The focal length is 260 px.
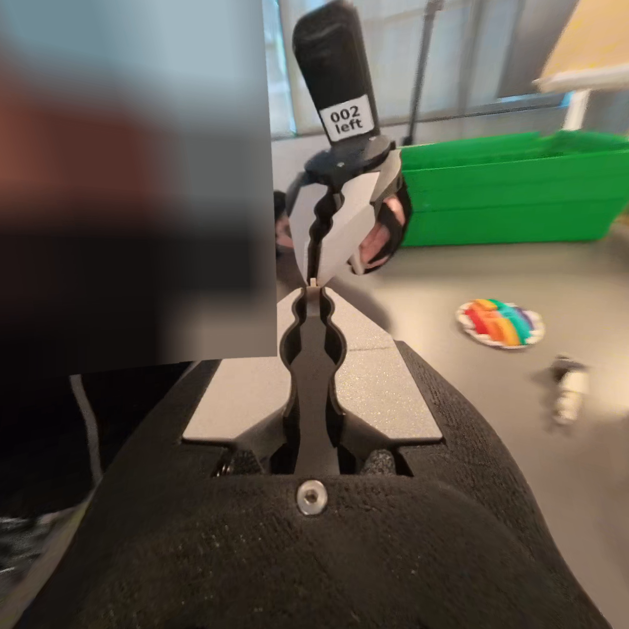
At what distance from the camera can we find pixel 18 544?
273 mm

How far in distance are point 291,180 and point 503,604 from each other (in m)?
3.12

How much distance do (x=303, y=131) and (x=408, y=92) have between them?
0.98 meters

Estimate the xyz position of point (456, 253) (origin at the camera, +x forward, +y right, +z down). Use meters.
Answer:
(0.354, 0.191, -0.081)

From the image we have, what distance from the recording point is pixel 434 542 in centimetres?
4.4

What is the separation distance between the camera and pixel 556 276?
0.29m

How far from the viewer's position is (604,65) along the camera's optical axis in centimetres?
41.4

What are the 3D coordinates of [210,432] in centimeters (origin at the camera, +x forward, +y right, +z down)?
(6.6, -2.6, 2.9)

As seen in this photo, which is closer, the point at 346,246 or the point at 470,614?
the point at 470,614

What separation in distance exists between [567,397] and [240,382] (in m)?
0.21

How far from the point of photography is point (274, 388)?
7.8 cm

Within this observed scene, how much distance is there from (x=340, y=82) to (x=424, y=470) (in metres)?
0.24

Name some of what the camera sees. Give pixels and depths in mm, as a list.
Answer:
- rainbow disc (500,323): 224 mm

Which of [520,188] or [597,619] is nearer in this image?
[597,619]

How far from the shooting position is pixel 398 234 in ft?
0.68

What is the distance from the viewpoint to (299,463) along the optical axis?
0.17m

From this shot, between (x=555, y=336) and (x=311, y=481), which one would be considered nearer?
(x=311, y=481)

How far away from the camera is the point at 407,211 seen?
248 mm
